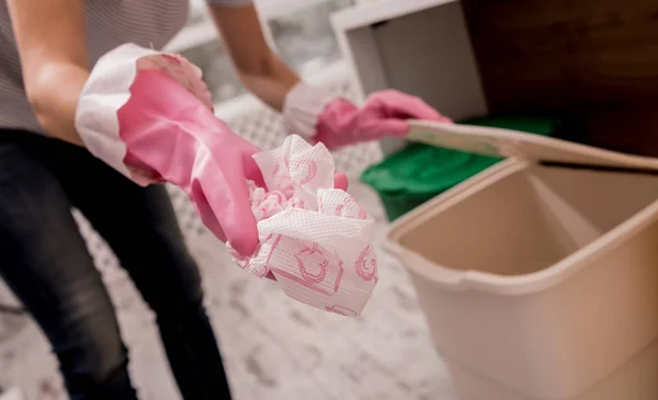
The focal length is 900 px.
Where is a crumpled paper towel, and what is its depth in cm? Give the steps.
Pixel: (312, 231)
Edges: (276, 150), (347, 315)
Apparent size = √((347 - 276)² + (315 - 150)²) = 180 px
Real size ≈ 16.8 cm
Depth = focal length · real size / apparent size = 900 · 16.8 / 180 = 84.0 cm
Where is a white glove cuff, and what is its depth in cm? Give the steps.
Pixel: (305, 109)
Edges: (288, 133), (320, 88)
Apparent size = √((320 - 288)² + (133 - 88)²) = 55 px
Real size ≈ 8.4 cm
Depth = focal length · real size / apparent size = 900 · 8.4 / 55 = 137.5 cm
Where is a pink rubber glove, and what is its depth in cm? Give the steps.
Pixel: (170, 136)
Edges: (95, 66), (258, 237)
Apparent size = √((258 - 95)² + (237 - 66)²) = 236 px
Real size ≈ 23.6 cm
Depth = focal length · real size / apparent size = 900 · 23.6 / 236 = 90.0 cm
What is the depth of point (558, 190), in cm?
136.7
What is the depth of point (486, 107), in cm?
200.6
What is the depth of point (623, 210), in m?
1.30
